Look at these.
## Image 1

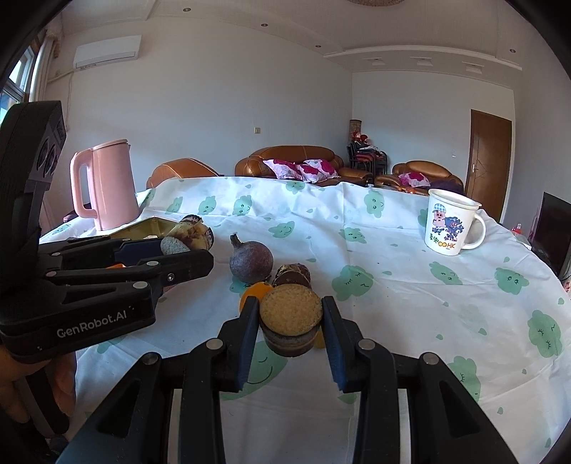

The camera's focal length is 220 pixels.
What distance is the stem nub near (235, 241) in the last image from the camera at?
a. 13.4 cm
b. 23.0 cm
b.
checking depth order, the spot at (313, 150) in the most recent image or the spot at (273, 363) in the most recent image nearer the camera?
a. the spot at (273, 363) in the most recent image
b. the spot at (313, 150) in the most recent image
a.
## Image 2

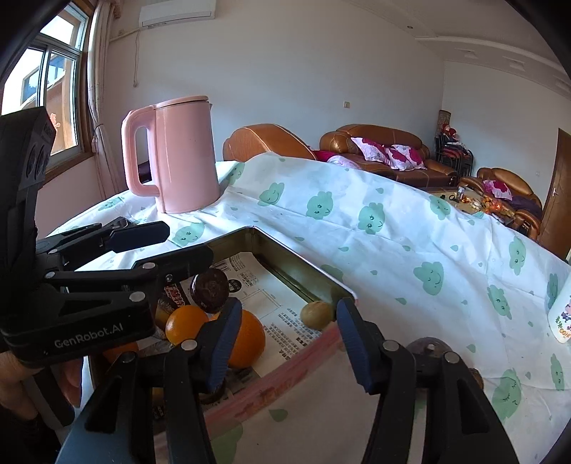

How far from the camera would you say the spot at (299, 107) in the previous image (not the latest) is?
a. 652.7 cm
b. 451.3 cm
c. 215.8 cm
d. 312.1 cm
d.
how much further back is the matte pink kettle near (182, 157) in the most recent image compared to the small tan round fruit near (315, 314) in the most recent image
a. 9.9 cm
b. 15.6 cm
b.
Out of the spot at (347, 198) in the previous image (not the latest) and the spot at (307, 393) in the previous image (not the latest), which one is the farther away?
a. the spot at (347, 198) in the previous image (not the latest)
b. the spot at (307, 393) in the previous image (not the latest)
a.
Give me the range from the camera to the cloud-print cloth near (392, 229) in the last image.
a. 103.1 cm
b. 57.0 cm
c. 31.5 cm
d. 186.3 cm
c.
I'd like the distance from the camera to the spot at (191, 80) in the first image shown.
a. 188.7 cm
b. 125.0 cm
a.
